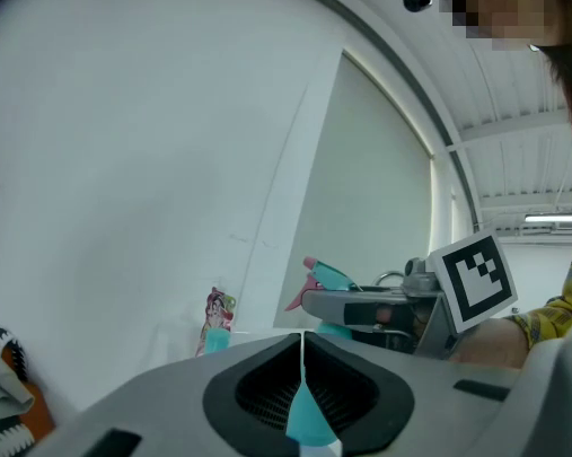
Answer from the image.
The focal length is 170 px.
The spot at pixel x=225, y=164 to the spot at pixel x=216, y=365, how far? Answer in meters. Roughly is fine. Roughly 0.37 meters
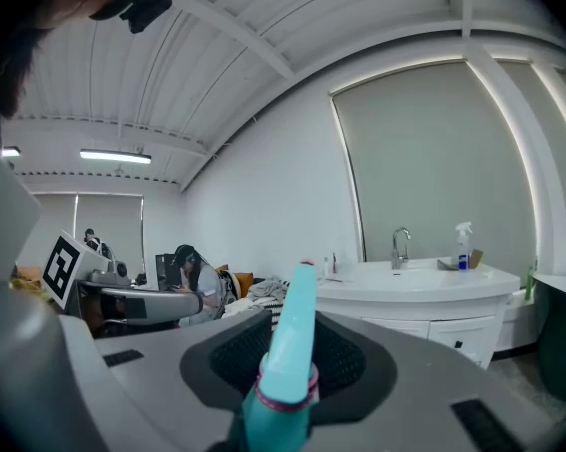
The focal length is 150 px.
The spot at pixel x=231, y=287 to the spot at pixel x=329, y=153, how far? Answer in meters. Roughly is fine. Roughly 1.60 meters
